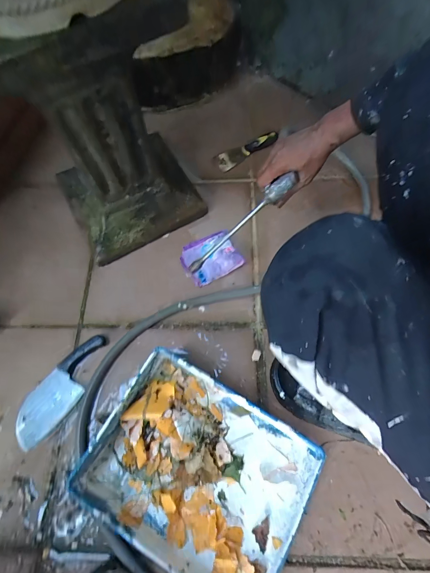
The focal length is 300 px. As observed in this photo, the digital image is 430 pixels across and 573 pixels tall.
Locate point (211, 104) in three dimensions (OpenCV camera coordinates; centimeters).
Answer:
(-1.1, -55.8, 91.8)

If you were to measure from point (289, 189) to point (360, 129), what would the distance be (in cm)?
13.3

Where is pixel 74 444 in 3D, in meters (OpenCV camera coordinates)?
(-0.274, 0.307, 0.583)

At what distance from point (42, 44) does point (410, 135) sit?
1.410ft

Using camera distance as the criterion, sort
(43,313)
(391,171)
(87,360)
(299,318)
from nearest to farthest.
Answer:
(299,318), (391,171), (87,360), (43,313)

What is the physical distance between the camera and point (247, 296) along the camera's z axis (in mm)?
677

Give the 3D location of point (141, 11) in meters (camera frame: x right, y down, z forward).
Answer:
(-0.093, -0.350, 0.380)

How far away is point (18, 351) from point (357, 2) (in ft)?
3.561

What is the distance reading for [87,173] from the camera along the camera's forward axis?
60.4 centimetres

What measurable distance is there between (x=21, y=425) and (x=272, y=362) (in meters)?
0.518

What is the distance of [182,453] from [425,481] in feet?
1.239

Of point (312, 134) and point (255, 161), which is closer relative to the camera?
point (312, 134)

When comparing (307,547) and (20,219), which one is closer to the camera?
(307,547)

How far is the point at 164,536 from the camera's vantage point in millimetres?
502

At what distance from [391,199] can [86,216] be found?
675 mm

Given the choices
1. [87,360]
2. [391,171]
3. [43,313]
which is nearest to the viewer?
[391,171]

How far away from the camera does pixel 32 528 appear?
54.0 centimetres

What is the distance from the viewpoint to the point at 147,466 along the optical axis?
1.759 ft

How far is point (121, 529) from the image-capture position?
0.473 metres

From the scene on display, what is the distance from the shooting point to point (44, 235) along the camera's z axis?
2.497 feet

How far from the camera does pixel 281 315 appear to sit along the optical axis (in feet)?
0.859

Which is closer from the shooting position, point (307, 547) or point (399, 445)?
point (399, 445)

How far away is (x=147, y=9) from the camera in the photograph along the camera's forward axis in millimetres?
382
